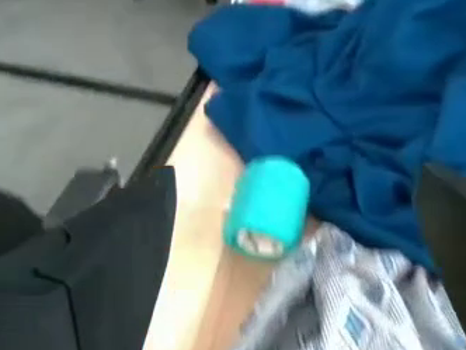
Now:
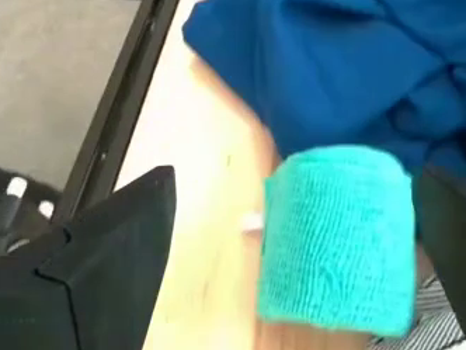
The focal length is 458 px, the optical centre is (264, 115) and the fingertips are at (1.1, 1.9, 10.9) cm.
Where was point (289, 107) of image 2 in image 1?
[255, 149]
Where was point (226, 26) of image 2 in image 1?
[229, 106]
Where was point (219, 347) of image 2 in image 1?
[203, 262]
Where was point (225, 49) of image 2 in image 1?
[226, 119]
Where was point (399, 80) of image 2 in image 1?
[316, 139]
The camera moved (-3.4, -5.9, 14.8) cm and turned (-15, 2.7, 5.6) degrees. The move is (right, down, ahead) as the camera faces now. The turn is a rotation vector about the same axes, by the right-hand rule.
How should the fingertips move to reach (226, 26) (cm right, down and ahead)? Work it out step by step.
In image 1: (229, 106)
Lens distortion: small
Corrected for the turn = (229, 106) rotated by (15, -2.7, -5.6) degrees = (198, -13)
Shift in y = -13 - 26 = -39 px
Pixels from centre = -13 - 115 = -128 px
Depth = (focal length * move down - pixels from centre * move ahead) / shift = (458 * (-5.9) - (-128) * 14.8) / (-39) = (-2702.2 - (-1894.4)) / (-39) = -807.8 / (-39) = 20.7 cm
Right of the camera = (x - centre x) * depth / focal length = (226 - 264) * 20.7 / 458 = -1.7 cm
Down from the camera = (y - centre y) * depth / focal length = (26 - 115) * 20.7 / 458 = -4.0 cm
Offset = (right, down, depth) - fingertips = (-1.7, -4.0, 20.7) - (1.1, 1.9, 10.9) = (-2.8, -5.9, 9.8) cm
Is that point where the fingertips would close? no
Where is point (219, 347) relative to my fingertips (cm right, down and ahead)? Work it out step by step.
In image 1: (203, 262)
Lens distortion: small
Corrected for the turn = (203, 262) rotated by (15, -2.7, -5.6) degrees = (193, 144)
Shift in y = 144 - 347 = -203 px
Pixels from centre = 144 - 115 = 29 px
Depth = (focal length * move down - pixels from centre * move ahead) / shift = (458 * (-5.9) - 29 * 14.8) / (-203) = (-2702.2 - 429.2) / (-203) = -3131.4 / (-203) = 15.4 cm
Right of the camera = (x - centre x) * depth / focal length = (219 - 264) * 15.4 / 458 = -1.5 cm
Down from the camera = (y - centre y) * depth / focal length = (347 - 115) * 15.4 / 458 = 7.8 cm
Offset = (right, down, depth) - fingertips = (-1.5, 7.8, 15.4) - (1.1, 1.9, 10.9) = (-2.6, 5.9, 4.5) cm
Is that point where the fingertips would close? no
